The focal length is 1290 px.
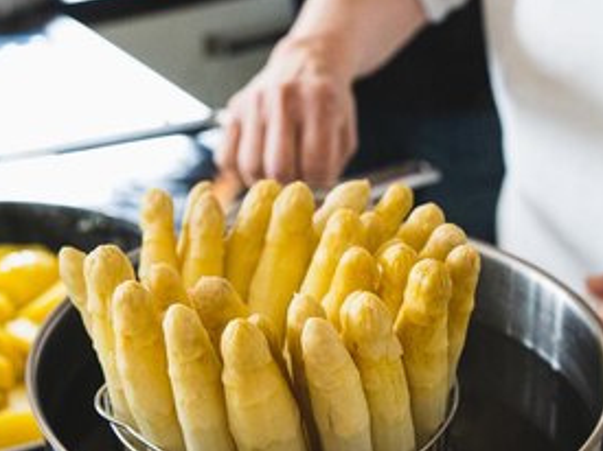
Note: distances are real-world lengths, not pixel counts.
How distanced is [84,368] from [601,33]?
0.58m

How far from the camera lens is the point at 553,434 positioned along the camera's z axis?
0.74 metres

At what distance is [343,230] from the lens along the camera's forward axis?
0.64 m

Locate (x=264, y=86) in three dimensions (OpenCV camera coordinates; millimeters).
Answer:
(-30, -112, 1046)

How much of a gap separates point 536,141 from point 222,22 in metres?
1.05

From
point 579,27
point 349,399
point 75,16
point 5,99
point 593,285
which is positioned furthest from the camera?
point 75,16

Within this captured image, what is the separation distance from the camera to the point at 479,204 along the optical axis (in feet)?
6.31

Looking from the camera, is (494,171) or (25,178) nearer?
(25,178)

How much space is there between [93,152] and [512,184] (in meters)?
0.44

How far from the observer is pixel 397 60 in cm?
205

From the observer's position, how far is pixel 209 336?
0.59 meters

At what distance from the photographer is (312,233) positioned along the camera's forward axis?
68cm

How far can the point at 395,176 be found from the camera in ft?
3.45

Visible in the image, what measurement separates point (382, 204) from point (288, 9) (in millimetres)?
1564

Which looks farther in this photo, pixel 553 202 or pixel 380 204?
pixel 553 202

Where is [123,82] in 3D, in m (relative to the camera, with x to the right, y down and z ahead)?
(-0.22, -0.18, 1.63)

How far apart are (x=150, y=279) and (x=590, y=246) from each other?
0.65 m

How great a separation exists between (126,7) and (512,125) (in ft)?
3.08

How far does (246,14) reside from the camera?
7.15 ft

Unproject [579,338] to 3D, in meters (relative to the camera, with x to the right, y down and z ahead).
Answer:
(0.15, 0.06, 0.70)

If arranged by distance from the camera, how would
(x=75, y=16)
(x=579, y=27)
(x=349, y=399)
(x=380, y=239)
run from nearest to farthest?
(x=349, y=399), (x=380, y=239), (x=579, y=27), (x=75, y=16)

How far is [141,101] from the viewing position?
1565 mm

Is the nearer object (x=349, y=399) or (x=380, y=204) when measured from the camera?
(x=349, y=399)
